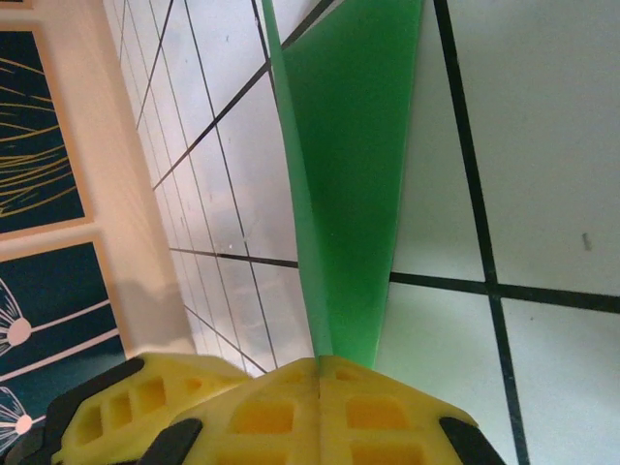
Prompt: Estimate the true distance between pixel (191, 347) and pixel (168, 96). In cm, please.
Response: 48.6 cm

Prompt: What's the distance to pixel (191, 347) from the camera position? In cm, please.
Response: 70.8 cm

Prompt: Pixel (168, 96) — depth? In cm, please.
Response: 37.3 cm

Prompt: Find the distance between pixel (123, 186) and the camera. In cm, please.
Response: 66.3 cm

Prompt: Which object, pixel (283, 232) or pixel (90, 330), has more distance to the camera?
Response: pixel (90, 330)

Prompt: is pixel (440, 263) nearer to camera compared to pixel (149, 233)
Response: yes

